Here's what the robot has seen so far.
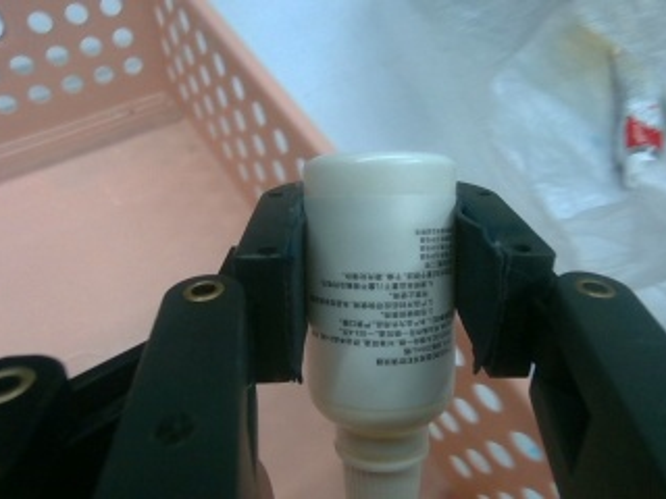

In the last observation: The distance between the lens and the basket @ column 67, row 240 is 21 cm.
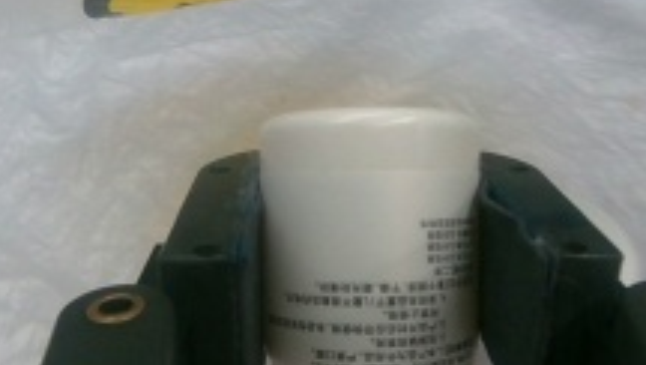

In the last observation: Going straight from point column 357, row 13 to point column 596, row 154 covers 12 cm.
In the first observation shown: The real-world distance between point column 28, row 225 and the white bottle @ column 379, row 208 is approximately 19 cm.
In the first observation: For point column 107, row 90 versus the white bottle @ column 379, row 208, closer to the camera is the white bottle @ column 379, row 208.
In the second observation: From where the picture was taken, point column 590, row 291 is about 7 cm away.
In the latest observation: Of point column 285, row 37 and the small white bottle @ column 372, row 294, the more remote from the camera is point column 285, row 37.
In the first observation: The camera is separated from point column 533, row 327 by 7 cm.
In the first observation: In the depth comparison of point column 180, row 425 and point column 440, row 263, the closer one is point column 180, row 425.
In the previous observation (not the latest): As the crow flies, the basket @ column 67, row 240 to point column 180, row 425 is 19 cm.
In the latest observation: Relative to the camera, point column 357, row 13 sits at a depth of 30 cm.
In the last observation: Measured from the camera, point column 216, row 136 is 24 cm away.
